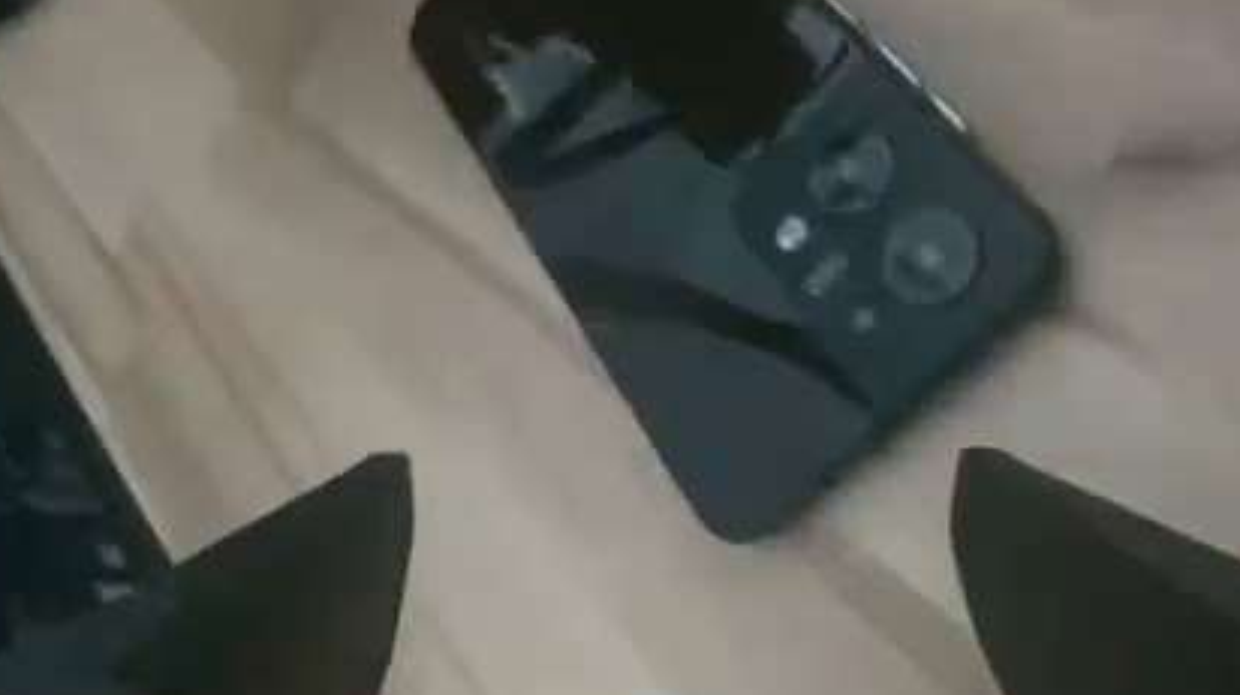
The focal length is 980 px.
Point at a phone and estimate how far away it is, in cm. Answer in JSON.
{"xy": [796, 251], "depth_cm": 16.1}
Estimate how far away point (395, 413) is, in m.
0.232
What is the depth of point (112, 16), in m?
0.369
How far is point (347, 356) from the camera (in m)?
0.247
